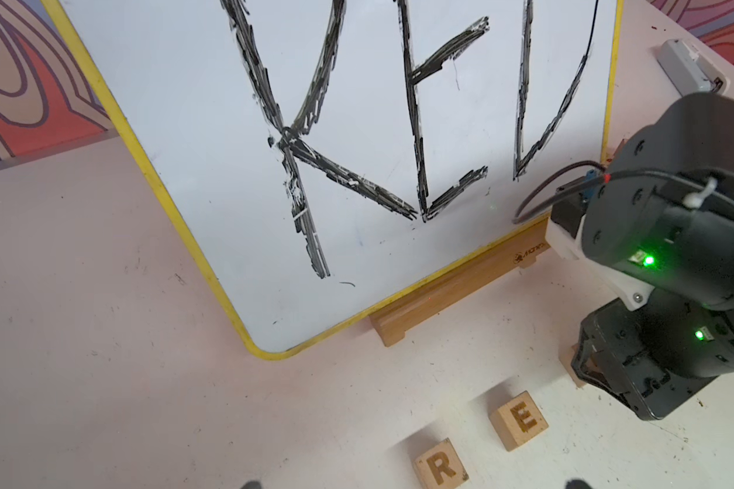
> Which direction, right or left, would a camera pan that heads toward the block at pixel [519, 421]?
A) left
B) right
B
> Would the centre of the photo get closer to the wooden stand at pixel [519, 250] if the wooden stand at pixel [519, 250] were nudged slightly rightward?
A) yes
B) no
B
